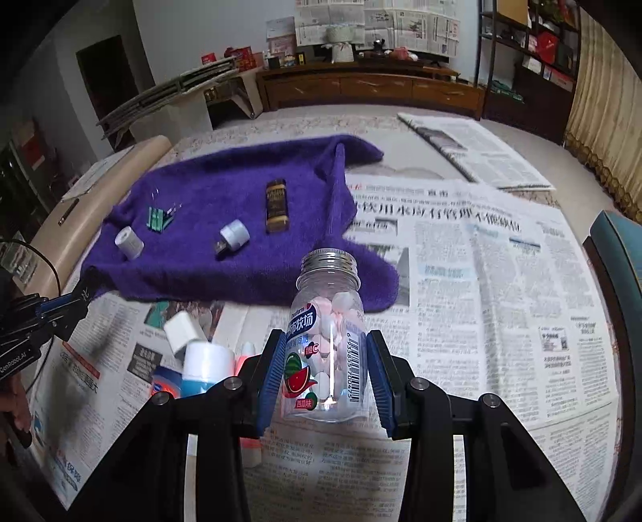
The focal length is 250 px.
camera range to the point at (232,366) (centimeters) = 14.6
the point at (306,250) camera range (centimeters) = 21.4
range to the point at (442,333) (centimeters) = 16.3
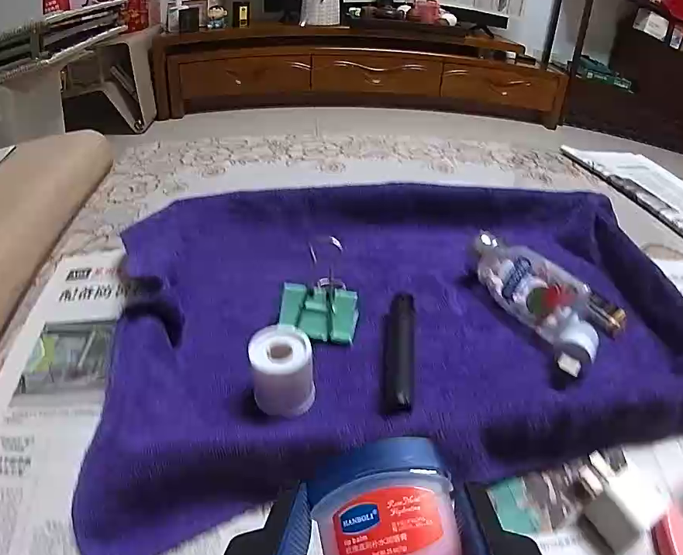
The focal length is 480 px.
camera range to the point at (198,550) (centimeters) = 16.3
the point at (64,146) camera range (centimeters) = 42.6
range to the point at (312,119) (centimeters) = 188.1
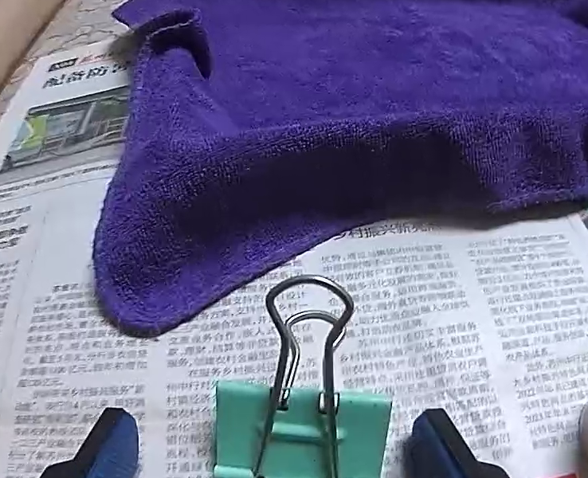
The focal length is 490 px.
camera range to the point at (111,170) (centimeters) = 19.9
the point at (228,276) camera range (centimeters) = 15.2
range to the point at (179,201) (centimeters) = 14.3
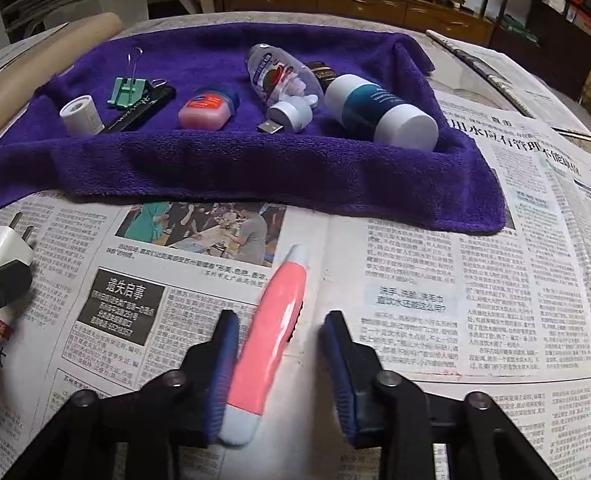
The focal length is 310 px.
camera range to the point at (235,252) (centimeters) = 14.6
the point at (78,347) camera range (centimeters) = 11.2
range to the point at (379,396) (centimeters) = 7.2
